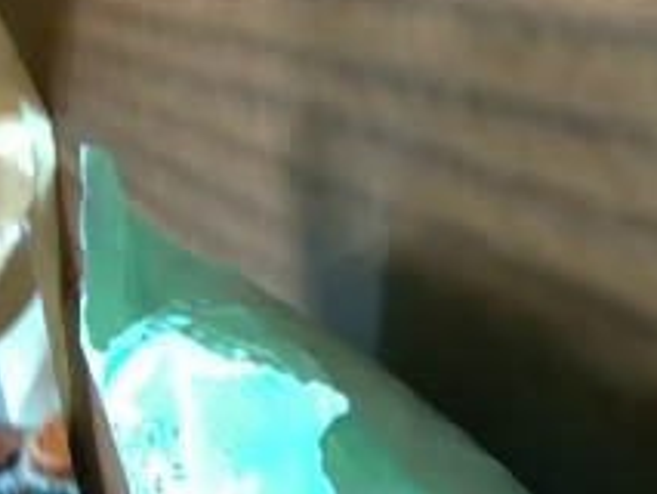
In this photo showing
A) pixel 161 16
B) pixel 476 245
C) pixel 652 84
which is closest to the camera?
pixel 652 84

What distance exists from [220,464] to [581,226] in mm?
36

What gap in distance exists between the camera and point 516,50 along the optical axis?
82mm

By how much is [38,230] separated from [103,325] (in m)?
0.096

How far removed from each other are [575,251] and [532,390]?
0.050 feet

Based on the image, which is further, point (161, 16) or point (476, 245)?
point (161, 16)

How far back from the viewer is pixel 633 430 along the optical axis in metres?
0.079

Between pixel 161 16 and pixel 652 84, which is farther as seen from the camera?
pixel 161 16

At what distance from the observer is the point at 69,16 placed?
165mm

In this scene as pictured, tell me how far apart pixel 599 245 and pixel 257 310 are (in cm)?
3.5

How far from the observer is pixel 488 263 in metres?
0.090

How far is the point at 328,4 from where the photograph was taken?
0.104 m

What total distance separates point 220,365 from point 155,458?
15 mm

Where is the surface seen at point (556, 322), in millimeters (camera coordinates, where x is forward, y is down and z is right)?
(84, 6, 20)

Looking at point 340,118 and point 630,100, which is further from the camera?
point 340,118

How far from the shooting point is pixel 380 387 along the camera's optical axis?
88mm

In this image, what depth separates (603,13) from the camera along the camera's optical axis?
0.240 ft

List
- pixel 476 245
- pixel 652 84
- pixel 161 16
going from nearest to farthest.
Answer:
pixel 652 84 → pixel 476 245 → pixel 161 16

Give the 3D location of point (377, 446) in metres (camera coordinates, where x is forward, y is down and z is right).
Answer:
(0.080, 0.016, 0.004)

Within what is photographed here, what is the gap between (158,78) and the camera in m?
0.142

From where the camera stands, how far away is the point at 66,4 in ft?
0.536

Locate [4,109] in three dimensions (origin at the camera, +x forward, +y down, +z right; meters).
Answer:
(0.174, -0.021, -0.051)
